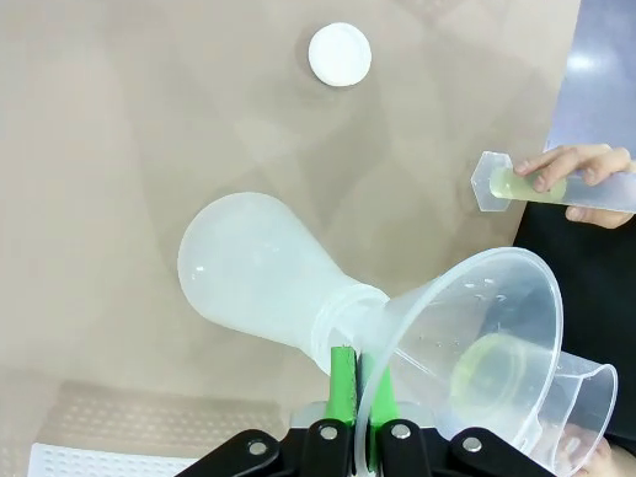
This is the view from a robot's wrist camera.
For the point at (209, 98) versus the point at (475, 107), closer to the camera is the point at (209, 98).
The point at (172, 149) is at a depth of 30 cm.
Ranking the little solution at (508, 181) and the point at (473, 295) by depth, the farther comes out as the little solution at (508, 181).
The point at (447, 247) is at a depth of 46 cm.
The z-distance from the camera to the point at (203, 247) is 33 cm.
